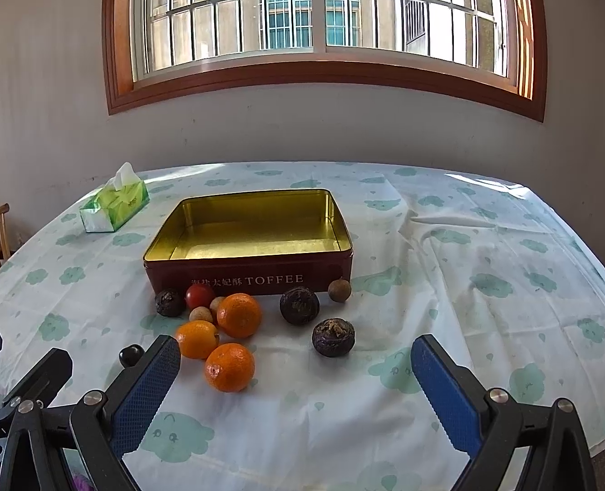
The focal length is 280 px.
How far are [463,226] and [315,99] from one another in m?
0.543

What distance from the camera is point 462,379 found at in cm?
7.2

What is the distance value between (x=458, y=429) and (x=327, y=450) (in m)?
0.134

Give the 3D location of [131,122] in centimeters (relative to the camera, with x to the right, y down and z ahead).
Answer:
(-60.4, -44.8, 79.3)

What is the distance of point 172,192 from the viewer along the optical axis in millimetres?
582

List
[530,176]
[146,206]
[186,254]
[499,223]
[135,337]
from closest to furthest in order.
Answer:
1. [135,337]
2. [186,254]
3. [499,223]
4. [146,206]
5. [530,176]

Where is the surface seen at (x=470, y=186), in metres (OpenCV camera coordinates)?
(0.422, -0.152, 0.602)

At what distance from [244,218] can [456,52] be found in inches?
38.92

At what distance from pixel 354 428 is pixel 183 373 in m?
0.152

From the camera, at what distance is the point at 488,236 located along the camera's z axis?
1.312 ft

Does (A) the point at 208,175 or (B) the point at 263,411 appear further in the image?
(A) the point at 208,175

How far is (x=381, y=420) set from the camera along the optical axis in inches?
6.89

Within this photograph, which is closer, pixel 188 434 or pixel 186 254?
pixel 188 434

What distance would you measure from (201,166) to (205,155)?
0.171 m

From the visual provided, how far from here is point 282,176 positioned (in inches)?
24.79

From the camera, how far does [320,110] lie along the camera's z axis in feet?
2.430

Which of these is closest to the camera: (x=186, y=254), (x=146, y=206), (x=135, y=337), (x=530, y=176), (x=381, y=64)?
(x=135, y=337)

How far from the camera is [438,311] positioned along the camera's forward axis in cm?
26.2

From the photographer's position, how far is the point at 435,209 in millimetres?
479

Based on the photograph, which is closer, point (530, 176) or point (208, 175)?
point (208, 175)

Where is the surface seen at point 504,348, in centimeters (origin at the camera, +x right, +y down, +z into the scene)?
(20.6, 10.2, 21.6)

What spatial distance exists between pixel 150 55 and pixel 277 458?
1.272 metres

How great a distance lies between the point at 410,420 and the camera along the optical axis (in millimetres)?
173
